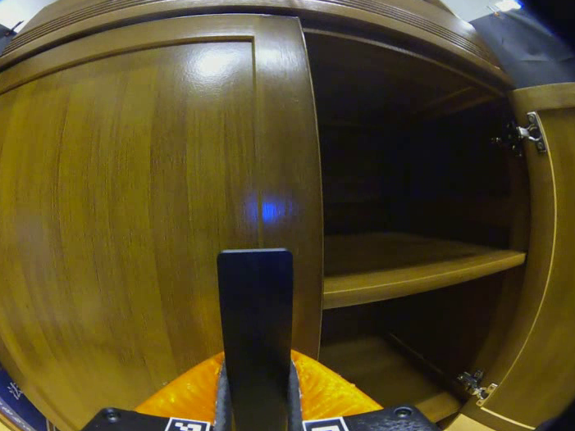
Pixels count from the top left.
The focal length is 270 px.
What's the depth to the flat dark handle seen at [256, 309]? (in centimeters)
The estimated depth of the flat dark handle seen at [256, 309] from the camera is 10 cm.

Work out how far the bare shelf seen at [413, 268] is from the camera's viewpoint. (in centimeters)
The z-distance from the camera to the bare shelf seen at [413, 268] is 17 cm.

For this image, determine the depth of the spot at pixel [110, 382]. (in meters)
Along the camera's viewing axis, the spot at pixel [110, 382] is 0.11 m out.

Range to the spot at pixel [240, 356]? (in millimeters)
Seen from the camera, the spot at pixel [240, 356] lies at a depth of 97 mm.

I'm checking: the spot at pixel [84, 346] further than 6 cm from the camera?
Yes.

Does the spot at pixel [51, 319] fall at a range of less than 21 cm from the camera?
Yes.

